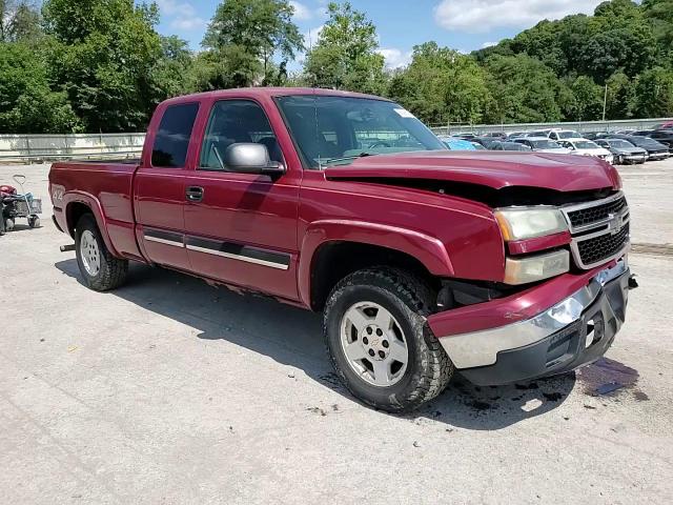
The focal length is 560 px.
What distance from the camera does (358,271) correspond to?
3.46m

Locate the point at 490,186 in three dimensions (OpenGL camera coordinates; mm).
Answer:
(764, 326, -2797)

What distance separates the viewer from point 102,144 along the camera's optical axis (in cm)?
3941

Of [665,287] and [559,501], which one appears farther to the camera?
[665,287]

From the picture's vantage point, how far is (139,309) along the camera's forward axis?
562 centimetres

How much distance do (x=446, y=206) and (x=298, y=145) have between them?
131cm

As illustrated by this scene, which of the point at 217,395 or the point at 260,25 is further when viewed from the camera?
the point at 260,25

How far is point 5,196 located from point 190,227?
737 centimetres

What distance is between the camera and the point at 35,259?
26.7ft

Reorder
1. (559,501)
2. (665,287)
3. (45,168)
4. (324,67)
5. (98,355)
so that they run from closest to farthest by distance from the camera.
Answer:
(559,501) < (98,355) < (665,287) < (45,168) < (324,67)

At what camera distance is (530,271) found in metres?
2.81

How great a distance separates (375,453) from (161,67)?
48258 millimetres

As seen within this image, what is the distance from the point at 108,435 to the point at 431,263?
2122 mm

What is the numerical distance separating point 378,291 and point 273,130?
1418 mm

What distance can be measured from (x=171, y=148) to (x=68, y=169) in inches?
80.7

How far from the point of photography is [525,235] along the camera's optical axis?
279 centimetres

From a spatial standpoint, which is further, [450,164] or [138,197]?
[138,197]

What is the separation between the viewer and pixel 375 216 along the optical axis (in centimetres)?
321

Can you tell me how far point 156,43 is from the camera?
4309cm

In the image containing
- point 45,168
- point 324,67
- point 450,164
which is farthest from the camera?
point 324,67

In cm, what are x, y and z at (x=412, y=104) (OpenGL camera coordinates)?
(913, 1769, -6756)

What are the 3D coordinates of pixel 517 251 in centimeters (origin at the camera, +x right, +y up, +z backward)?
(88, 0, -275)

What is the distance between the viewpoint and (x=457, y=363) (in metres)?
3.02
